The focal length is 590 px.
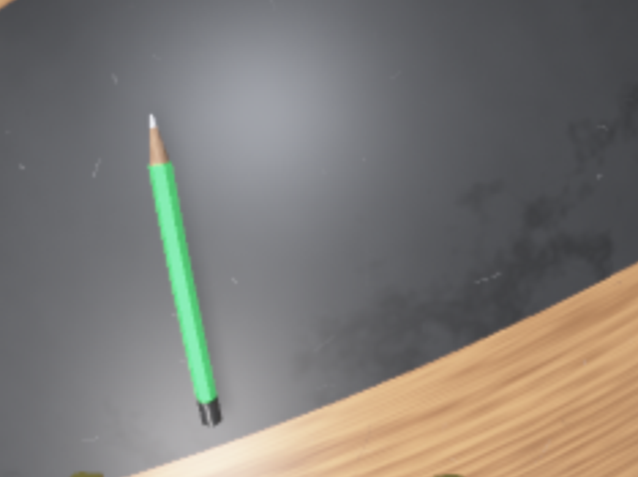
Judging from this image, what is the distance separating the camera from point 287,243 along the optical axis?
0.224m

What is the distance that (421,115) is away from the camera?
21.3 centimetres

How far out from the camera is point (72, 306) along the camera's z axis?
0.225 metres

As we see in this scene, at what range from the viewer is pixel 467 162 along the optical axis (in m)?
0.219

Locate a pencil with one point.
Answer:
(181, 276)

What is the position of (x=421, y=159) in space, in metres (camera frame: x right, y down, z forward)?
(0.038, -0.029, 0.218)

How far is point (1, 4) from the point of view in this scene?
0.190 meters

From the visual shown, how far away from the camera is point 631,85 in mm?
214

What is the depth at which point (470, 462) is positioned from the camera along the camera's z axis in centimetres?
25.9

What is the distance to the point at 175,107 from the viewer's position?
0.206 m

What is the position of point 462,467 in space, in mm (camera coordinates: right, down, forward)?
(69, 107, 260)
